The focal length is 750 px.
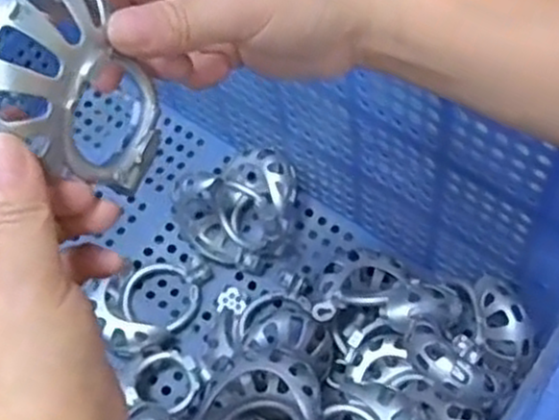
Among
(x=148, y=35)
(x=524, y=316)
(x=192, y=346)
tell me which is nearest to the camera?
(x=148, y=35)

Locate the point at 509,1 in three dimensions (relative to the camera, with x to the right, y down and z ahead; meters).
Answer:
(0.089, -0.081, 0.288)

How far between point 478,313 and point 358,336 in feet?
0.298

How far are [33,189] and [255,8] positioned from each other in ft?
0.344

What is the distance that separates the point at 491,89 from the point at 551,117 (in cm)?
2.7

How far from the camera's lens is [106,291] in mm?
615

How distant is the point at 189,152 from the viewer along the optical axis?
2.244 ft

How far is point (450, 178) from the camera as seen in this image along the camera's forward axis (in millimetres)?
472

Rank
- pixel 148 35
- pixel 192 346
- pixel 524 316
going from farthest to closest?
pixel 192 346, pixel 524 316, pixel 148 35

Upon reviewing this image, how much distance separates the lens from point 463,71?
30.2cm

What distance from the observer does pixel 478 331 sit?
0.514 meters

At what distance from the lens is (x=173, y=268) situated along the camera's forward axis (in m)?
0.643

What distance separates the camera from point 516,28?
286 mm

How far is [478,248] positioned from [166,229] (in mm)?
275

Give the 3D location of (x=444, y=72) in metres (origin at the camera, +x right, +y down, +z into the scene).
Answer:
(0.068, -0.056, 0.306)

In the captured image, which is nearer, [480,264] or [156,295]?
[480,264]

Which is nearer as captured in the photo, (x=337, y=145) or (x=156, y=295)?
(x=337, y=145)

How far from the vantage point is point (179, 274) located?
2.103 feet

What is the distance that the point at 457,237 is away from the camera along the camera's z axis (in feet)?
1.735

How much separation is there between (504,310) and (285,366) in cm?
15.4

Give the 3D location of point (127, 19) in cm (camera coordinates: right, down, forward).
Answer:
(-5.5, -6.9, 27.9)

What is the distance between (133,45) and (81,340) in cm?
10.9
